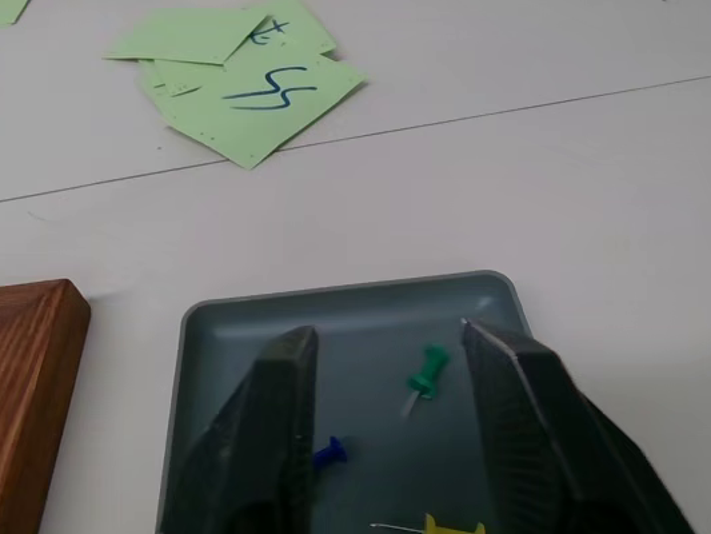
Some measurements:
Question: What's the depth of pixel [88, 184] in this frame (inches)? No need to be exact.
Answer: 9 inches

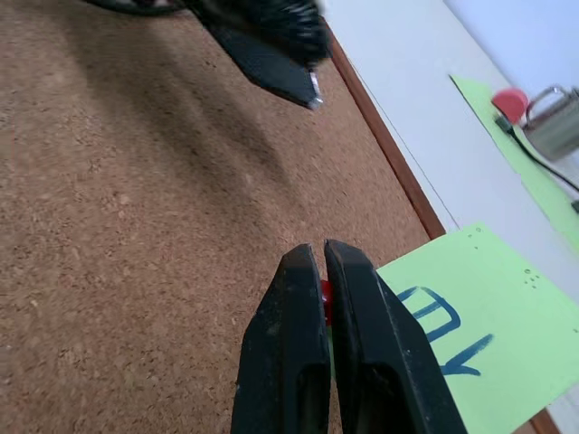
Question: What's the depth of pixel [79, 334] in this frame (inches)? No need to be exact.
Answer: 4 inches

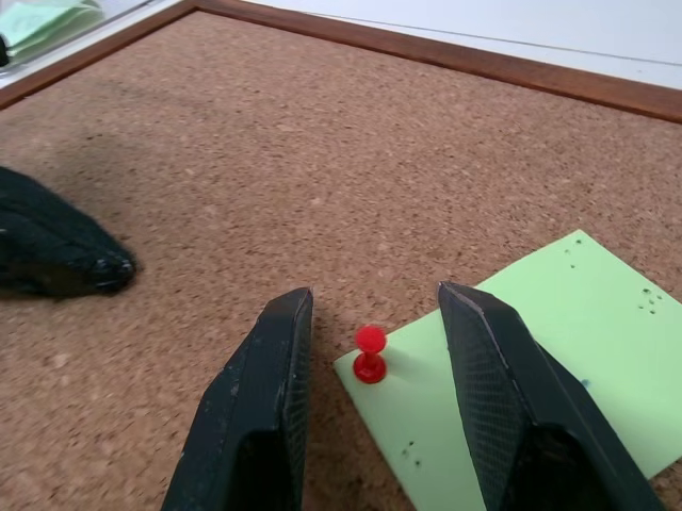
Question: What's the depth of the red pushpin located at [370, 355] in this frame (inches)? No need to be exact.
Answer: 4 inches

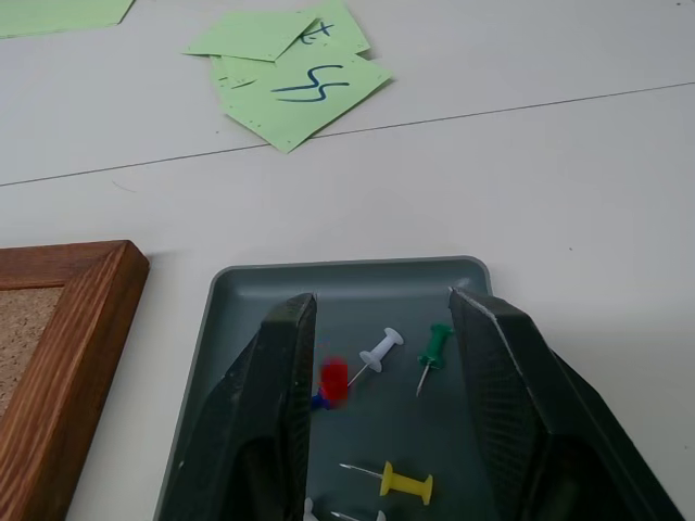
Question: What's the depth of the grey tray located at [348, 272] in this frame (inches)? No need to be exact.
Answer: 6 inches

